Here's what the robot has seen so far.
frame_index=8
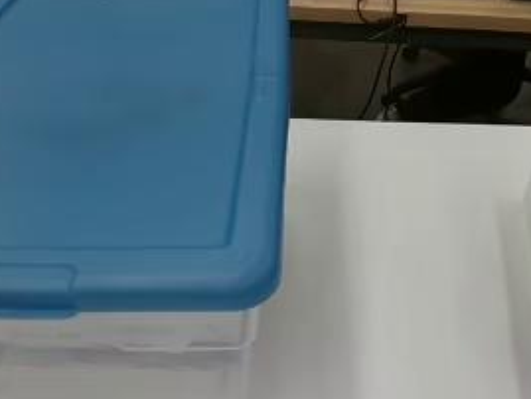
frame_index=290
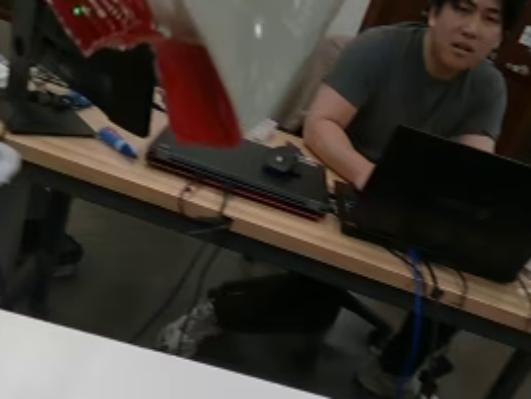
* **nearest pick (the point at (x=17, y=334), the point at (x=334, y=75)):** the point at (x=17, y=334)
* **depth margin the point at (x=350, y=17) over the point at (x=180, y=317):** 1052 mm
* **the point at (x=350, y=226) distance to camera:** 1118 mm
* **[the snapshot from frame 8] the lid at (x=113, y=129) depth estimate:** 421 mm
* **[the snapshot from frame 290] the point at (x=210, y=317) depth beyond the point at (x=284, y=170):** 684 mm
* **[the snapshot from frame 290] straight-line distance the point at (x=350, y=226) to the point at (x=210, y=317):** 863 mm
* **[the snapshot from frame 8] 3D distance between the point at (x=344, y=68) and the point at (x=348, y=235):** 1902 mm
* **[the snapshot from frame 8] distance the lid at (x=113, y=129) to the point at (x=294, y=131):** 372 mm
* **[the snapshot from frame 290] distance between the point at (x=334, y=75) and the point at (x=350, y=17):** 1639 mm
